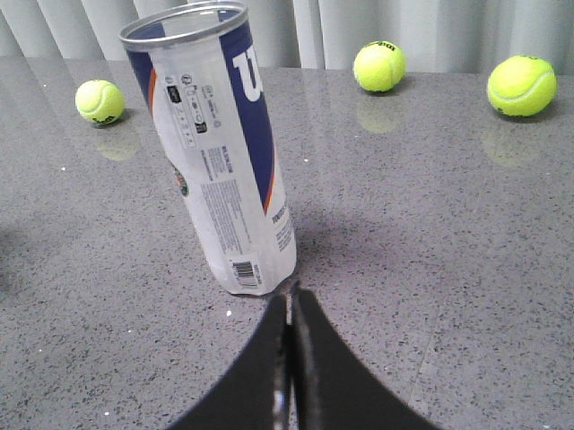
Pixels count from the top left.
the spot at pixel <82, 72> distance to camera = 36.3 inches.
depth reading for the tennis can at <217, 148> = 10.5 inches.
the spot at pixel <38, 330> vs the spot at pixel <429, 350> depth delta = 2.8 inches.
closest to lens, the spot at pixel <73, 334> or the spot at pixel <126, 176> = The spot at pixel <73, 334>.
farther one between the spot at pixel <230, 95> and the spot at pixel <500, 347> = The spot at pixel <500, 347>.
